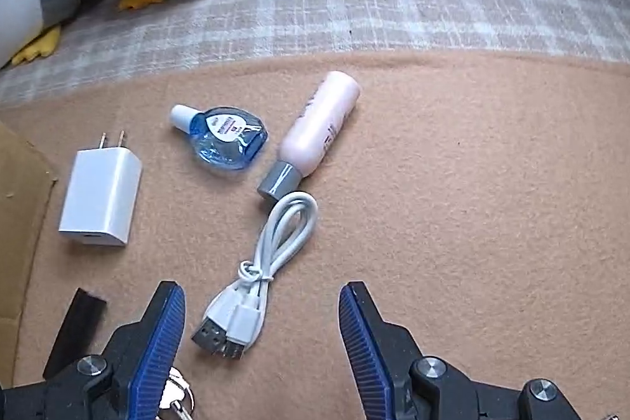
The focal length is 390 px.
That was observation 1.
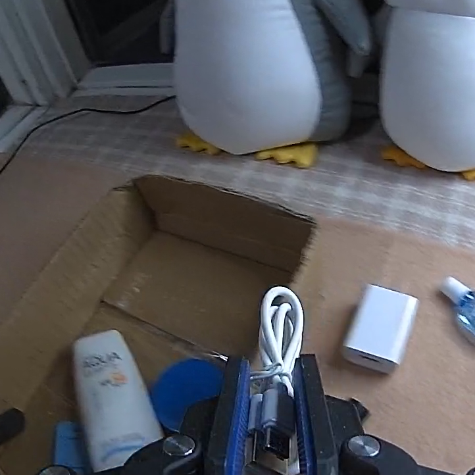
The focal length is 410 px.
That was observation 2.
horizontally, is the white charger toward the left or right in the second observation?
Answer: right
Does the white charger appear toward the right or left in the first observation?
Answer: left
